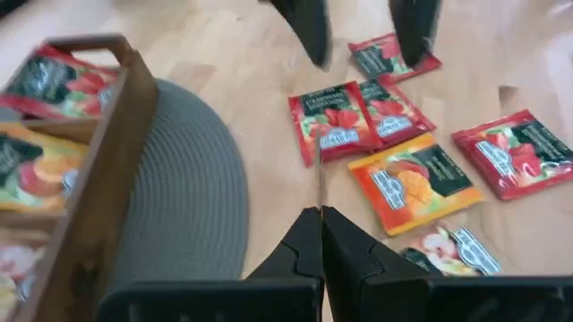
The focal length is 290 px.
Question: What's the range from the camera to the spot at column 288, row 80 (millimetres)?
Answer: The depth is 291 mm.

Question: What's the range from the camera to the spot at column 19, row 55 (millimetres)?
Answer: The depth is 341 mm.

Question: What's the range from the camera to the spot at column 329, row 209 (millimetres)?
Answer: The depth is 102 mm.

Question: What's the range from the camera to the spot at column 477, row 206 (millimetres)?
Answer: The depth is 204 mm.

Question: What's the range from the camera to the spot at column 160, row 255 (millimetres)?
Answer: The depth is 197 mm.

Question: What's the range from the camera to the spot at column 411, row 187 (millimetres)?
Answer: The depth is 211 mm.

